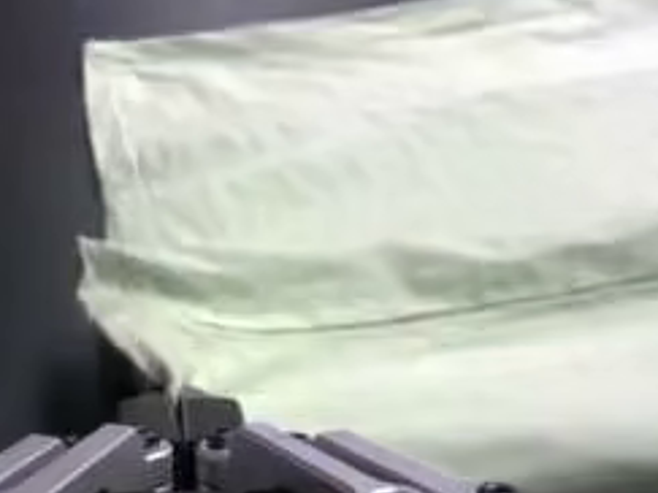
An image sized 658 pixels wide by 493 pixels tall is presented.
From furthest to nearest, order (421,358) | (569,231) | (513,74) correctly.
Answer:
(513,74) → (569,231) → (421,358)

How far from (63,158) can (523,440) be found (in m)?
0.229

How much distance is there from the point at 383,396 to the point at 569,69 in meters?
0.232

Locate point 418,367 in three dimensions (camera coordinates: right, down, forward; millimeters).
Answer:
(26, 37, 289)

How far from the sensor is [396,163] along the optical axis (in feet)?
1.217

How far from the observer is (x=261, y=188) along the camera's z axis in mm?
353

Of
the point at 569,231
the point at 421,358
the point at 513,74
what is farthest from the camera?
the point at 513,74

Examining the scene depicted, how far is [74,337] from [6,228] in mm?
75

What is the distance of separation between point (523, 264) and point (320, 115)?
12.9 cm

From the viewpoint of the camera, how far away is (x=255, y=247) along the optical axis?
320mm

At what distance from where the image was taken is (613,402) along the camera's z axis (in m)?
0.289

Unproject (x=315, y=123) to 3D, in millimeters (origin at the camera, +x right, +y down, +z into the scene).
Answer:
(-7, -55, 398)

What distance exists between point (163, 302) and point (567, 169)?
172 millimetres

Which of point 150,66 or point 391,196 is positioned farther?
point 150,66

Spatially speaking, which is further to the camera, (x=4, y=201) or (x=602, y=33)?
(x=602, y=33)

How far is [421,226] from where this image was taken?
1.098 feet

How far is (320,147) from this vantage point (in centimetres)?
38.0

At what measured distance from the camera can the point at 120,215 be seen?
0.341 metres

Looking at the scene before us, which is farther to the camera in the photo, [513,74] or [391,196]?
[513,74]

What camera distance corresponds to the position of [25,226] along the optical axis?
347 millimetres

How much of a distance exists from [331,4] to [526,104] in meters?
0.162

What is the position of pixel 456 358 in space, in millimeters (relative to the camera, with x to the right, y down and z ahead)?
(38, 35, 294)

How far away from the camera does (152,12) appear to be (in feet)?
1.712
